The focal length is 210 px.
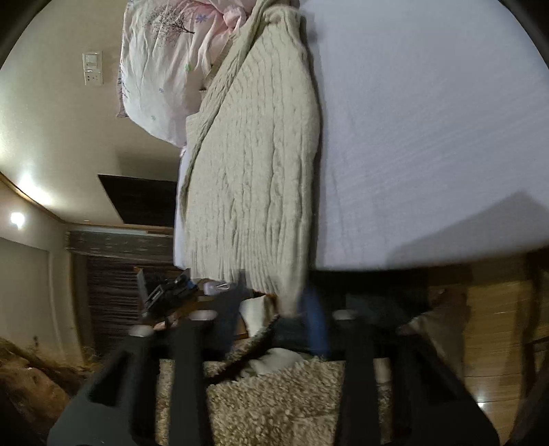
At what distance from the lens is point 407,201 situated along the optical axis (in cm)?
6.7

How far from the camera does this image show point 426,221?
59 mm

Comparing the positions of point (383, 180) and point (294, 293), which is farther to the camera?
point (294, 293)

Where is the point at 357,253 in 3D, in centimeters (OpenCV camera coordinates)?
(3.6, 1.0, 8.6)

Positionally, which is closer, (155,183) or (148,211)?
(155,183)

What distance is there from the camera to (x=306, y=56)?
0.384 feet

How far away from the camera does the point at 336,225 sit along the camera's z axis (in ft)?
0.320

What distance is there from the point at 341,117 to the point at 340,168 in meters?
0.029

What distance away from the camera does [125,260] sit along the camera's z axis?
8.324 feet

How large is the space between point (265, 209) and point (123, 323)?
3.947m

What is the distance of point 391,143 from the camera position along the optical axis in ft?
0.237

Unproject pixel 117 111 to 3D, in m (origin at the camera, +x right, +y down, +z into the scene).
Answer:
(-0.644, -0.487, 0.597)

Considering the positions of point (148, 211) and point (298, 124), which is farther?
point (148, 211)

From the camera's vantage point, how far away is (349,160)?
0.093m

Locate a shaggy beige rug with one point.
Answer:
(275,405)

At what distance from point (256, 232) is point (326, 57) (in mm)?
133

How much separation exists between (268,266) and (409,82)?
0.124m

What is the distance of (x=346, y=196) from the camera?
0.306 ft
